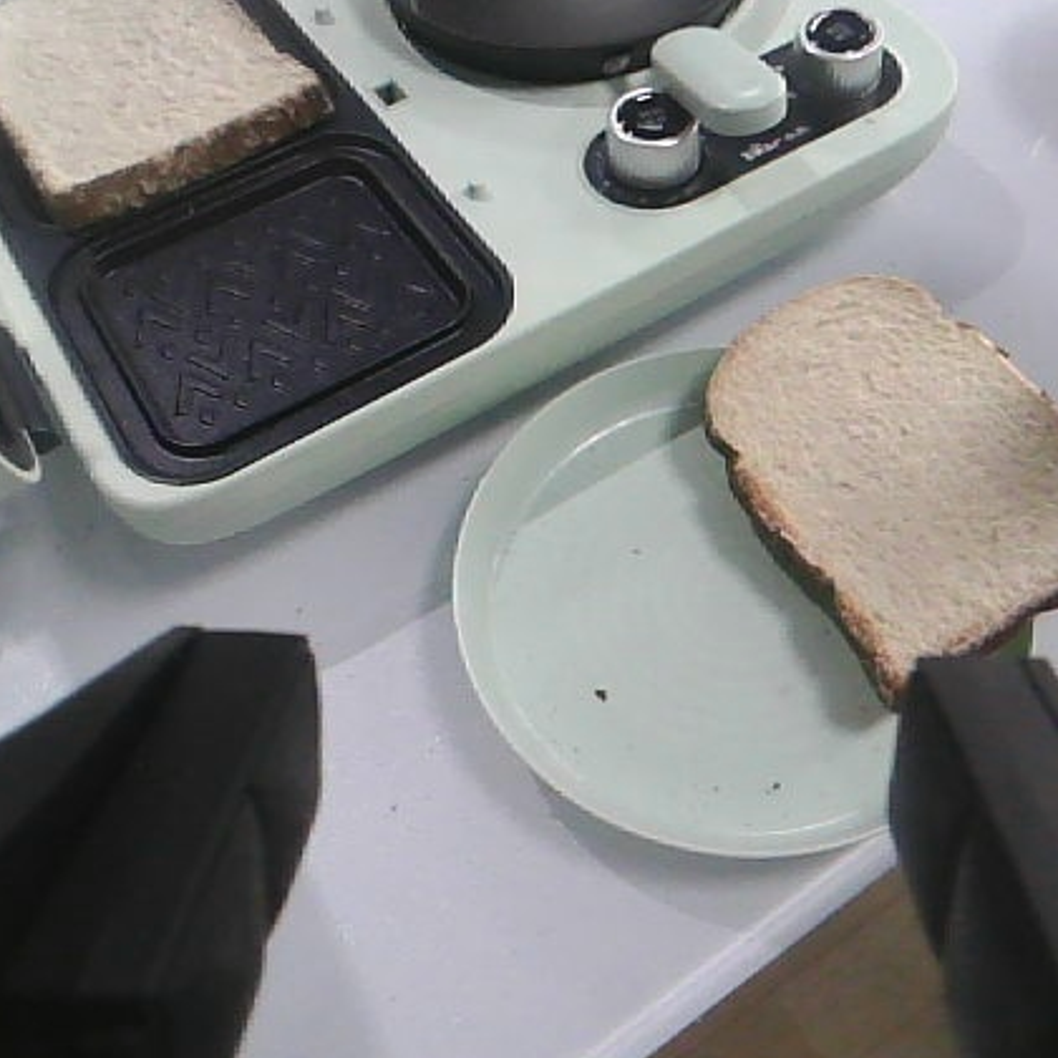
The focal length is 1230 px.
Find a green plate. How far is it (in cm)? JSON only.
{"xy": [648, 658], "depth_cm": 39.8}
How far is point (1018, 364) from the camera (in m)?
0.473
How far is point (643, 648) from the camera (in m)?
0.400
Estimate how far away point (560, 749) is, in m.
0.379
